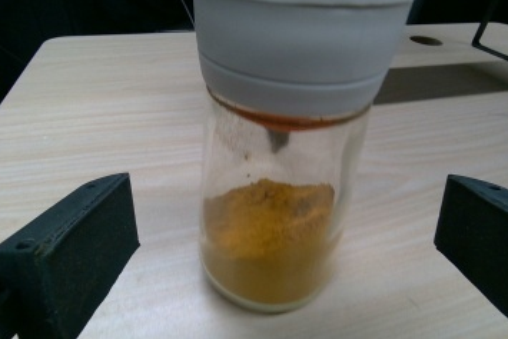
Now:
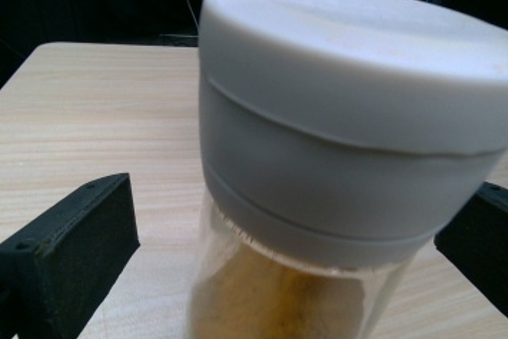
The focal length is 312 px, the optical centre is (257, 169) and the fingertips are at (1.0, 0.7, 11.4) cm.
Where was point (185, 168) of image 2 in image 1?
[190, 131]
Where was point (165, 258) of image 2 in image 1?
[178, 201]
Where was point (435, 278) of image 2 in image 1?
[419, 203]
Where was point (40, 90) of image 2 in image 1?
[52, 78]
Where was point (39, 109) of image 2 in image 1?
[53, 94]
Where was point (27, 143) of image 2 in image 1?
[47, 122]
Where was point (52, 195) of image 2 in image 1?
[75, 160]
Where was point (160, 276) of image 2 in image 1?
[175, 215]
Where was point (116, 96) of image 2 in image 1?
[122, 78]
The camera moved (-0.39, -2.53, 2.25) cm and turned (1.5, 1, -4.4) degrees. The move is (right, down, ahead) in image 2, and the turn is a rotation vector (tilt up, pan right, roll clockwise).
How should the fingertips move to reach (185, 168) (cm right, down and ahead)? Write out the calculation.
Same point in image 1: (190, 131)
Lens distortion: small
Without the rotation = (190, 131) rotated by (-1.5, -1, 4.4) degrees = (187, 134)
Disparity in y = 134 - 168 = -34 px
Pixels from centre = 134 - 169 = -35 px
Depth = (focal length * move down - pixels from centre * move ahead) / disparity = (312 * (-2.53) - (-35) * 2.25) / (-34) = (-789.36 - (-78.75)) / (-34) = -710.61 / (-34) = 20.9 cm
Right of the camera = (x - centre x) * depth / focal length = (185 - 257) * 20.9 / 312 = -4.8 cm
Down from the camera = (y - centre y) * depth / focal length = (168 - 169) * 20.9 / 312 = -0.1 cm
From the fingertips = (right, down, depth) - fingertips = (-4.8, -0.1, 20.9) - (1.0, 0.7, 11.4) = (-5.8, -0.8, 9.5) cm
Between the fingers? no
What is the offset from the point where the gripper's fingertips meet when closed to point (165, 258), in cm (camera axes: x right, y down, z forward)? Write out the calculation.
Same point in image 1: (178, 201)
Lens distortion: small
Without the rotation = (178, 201) rotated by (-1.5, -1, 4.4) degrees = (169, 203)
Disparity in y = 203 - 258 = -55 px
Pixels from centre = 203 - 169 = 34 px
Depth = (focal length * move down - pixels from centre * move ahead) / disparity = (312 * (-2.53) - 34 * 2.25) / (-55) = (-789.36 - 76.5) / (-55) = -865.86 / (-55) = 15.7 cm
Right of the camera = (x - centre x) * depth / focal length = (165 - 257) * 15.7 / 312 = -4.6 cm
Down from the camera = (y - centre y) * depth / focal length = (258 - 169) * 15.7 / 312 = 4.5 cm
From the fingertips = (right, down, depth) - fingertips = (-4.6, 4.5, 15.7) - (1.0, 0.7, 11.4) = (-5.6, 3.8, 4.3) cm
Between the fingers? no
